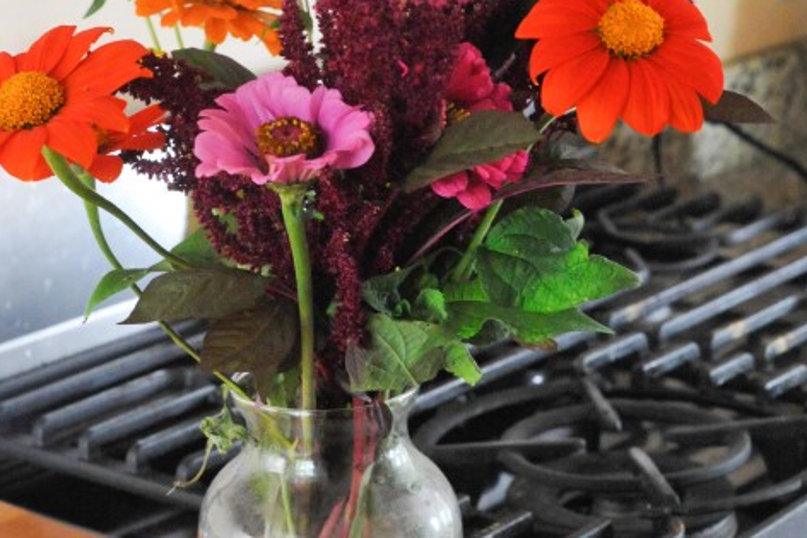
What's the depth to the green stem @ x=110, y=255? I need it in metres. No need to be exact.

1.4 m

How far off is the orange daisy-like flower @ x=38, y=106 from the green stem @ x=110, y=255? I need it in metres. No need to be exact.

0.1 m

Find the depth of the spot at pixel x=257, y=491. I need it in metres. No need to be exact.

1.4 m

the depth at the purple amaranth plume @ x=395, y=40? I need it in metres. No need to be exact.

1.3 m

